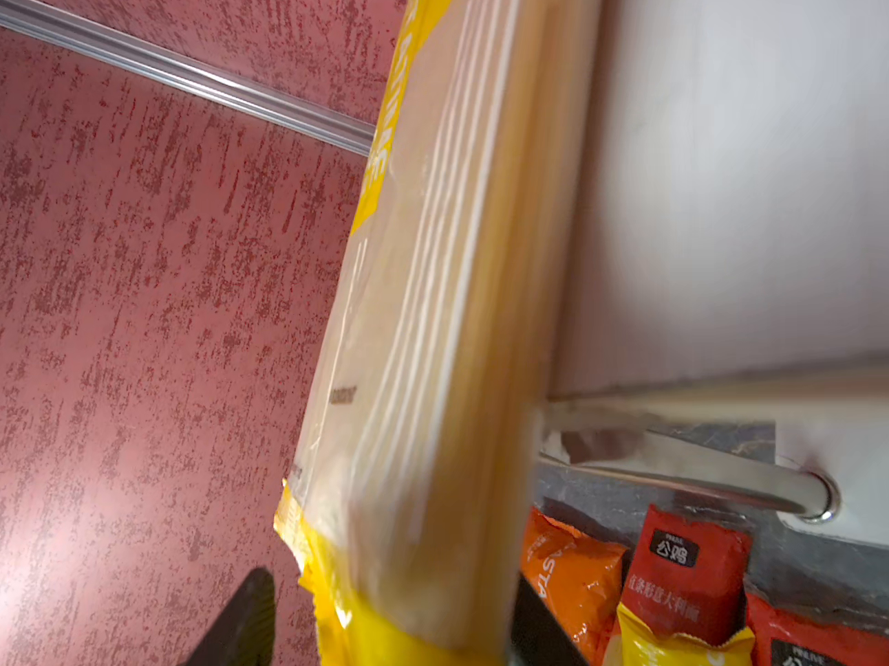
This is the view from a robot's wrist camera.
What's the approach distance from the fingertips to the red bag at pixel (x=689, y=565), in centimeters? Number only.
19.4
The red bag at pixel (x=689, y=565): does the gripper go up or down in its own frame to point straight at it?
down
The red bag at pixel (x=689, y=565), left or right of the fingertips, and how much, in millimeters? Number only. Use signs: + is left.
-260
